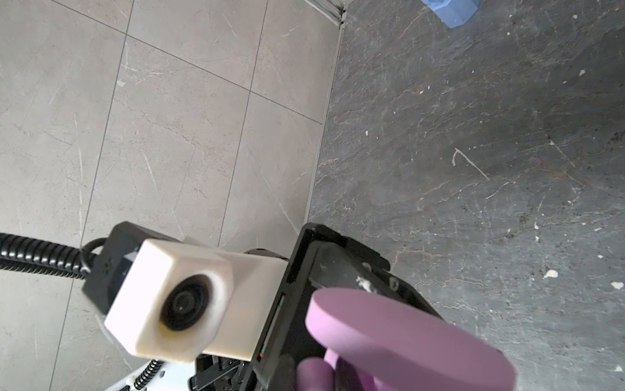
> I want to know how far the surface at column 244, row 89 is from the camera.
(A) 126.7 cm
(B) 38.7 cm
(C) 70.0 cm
(C) 70.0 cm
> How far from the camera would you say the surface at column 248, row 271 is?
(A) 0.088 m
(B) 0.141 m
(B) 0.141 m
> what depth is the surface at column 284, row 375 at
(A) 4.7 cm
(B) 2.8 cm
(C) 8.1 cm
(C) 8.1 cm
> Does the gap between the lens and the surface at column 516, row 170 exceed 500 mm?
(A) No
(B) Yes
(A) No
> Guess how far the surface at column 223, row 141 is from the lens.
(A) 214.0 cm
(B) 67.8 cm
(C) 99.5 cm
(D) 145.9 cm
(B) 67.8 cm
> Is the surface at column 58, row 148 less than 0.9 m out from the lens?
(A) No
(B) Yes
(B) Yes
